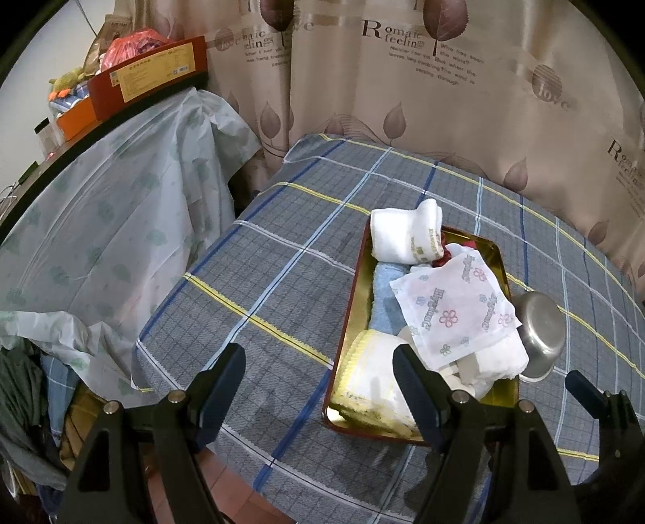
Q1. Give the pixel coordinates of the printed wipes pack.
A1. no printed wipes pack in view

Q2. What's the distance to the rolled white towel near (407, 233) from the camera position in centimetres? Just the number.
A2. 23.4

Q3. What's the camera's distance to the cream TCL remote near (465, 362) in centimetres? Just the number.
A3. cream TCL remote not visible

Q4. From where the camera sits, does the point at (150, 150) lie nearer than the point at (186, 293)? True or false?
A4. false

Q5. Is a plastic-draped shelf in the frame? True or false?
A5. true

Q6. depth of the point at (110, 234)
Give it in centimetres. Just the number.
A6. 46.4

